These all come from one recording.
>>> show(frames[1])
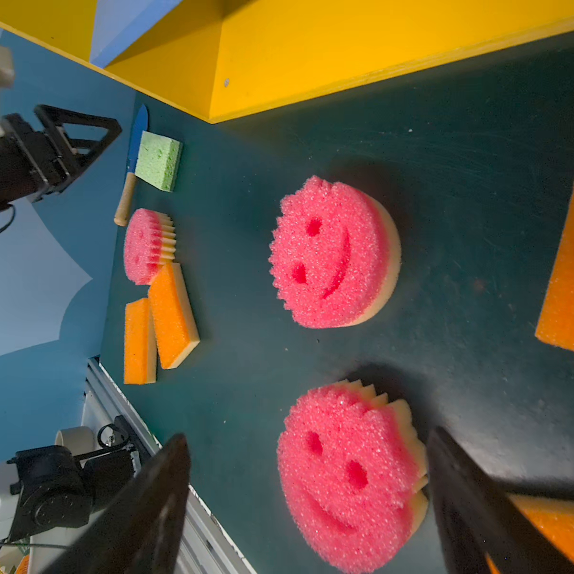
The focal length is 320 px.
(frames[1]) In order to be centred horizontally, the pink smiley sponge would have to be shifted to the right.
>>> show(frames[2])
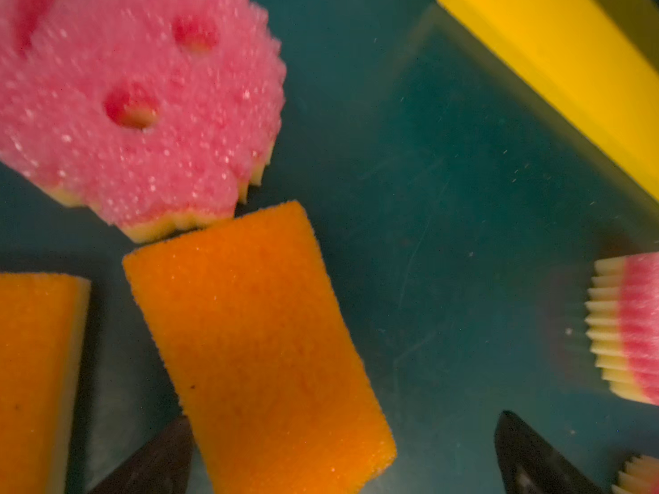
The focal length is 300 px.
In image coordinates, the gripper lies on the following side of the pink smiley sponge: left.
